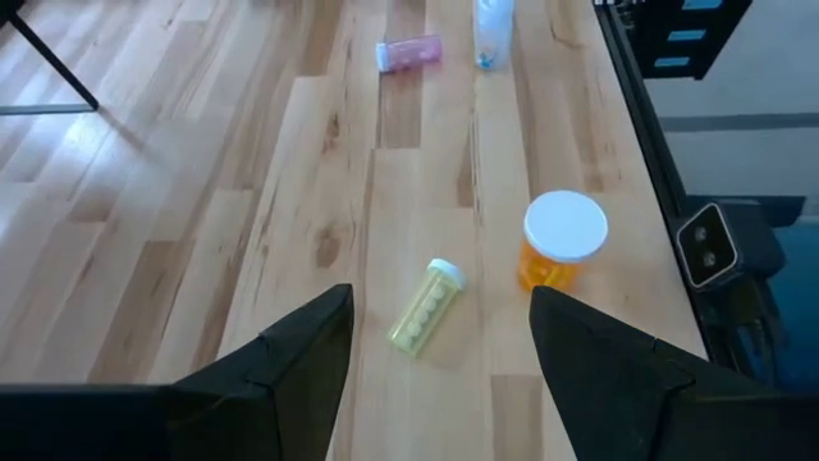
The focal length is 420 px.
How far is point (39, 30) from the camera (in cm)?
50.9
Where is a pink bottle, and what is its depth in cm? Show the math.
Pixel: (407, 53)
Edges: (376, 58), (442, 48)
Size in the image = √((442 − 376)² + (58 − 48)²) = 67 px
True size ≈ 6.6 cm
Distance from the camera = focal length × true size / size in the image = 420 × 6.6 / 67 = 41.4 cm
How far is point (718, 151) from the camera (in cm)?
139.0
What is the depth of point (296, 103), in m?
0.403
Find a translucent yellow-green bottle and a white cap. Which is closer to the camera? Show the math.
Translucent yellow-green bottle: pixel (444, 281), depth ≈ 29.1 cm
White cap: pixel (564, 222), depth ≈ 23.5 cm
Depths: 23.5 < 29.1
Answer: white cap
